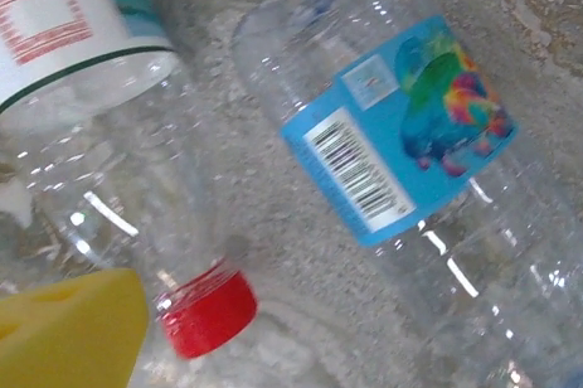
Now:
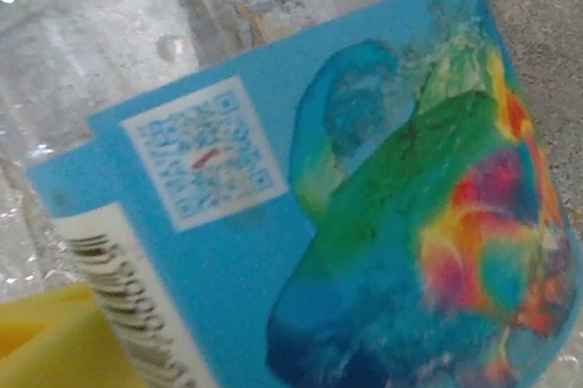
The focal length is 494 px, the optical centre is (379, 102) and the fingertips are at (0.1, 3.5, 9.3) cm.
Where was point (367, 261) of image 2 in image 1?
[428, 108]
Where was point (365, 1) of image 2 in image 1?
[407, 26]
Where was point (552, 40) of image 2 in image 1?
[500, 73]
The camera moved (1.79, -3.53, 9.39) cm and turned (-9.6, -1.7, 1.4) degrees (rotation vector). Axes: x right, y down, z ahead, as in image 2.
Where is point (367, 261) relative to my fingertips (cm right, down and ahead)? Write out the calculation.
Same point in image 1: (428, 108)
Lens distortion: small
Corrected for the turn = (428, 108) rotated by (9.6, 1.7, -1.4) degrees = (443, 23)
Disparity in y = 23 − 261 = -238 px
Pixels from centre = 23 − 102 = -79 px
Depth = (focal length × move down − pixels from centre × move ahead) / disparity = (494 × (-3.53) − (-79) × 9.39) / (-238) = (-1743.82 − (-741.81)) / (-238) = -1002.01 / (-238) = 4.2 cm
Right of the camera = (x − centre x) × depth / focal length = (367 − 379) × 4.2 / 494 = -0.1 cm
Down from the camera = (y − centre y) × depth / focal length = (261 − 102) × 4.2 / 494 = 1.4 cm
From the fingertips = (right, down, depth) − fingertips = (-0.1, 1.4, 4.2) − (0.1, 3.5, 9.3) = (-0.2, -2.1, -5.1) cm
If I closed now, would that point be between the fingertips? no
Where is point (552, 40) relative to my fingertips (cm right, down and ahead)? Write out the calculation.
Same point in image 1: (500, 73)
Lens distortion: small
Corrected for the turn = (500, 73) rotated by (9.6, 1.7, -1.4) degrees = (517, -16)
Disparity in y = -16 − 40 = -56 px
Pixels from centre = -16 − 102 = -118 px
Depth = (focal length × move down − pixels from centre × move ahead) / disparity = (494 × (-3.53) − (-118) × 9.39) / (-56) = (-1743.82 − (-1108.02)) / (-56) = -635.8 / (-56) = 11.4 cm
Right of the camera = (x − centre x) × depth / focal length = (552 − 379) × 11.4 / 494 = 4.0 cm
Down from the camera = (y − centre y) × depth / focal length = (40 − 102) × 11.4 / 494 = -1.4 cm
From the fingertips = (right, down, depth) − fingertips = (4.0, -1.4, 11.4) − (0.1, 3.5, 9.3) = (3.9, -4.9, 2.1) cm
If I closed now, would that point be between the fingertips? no
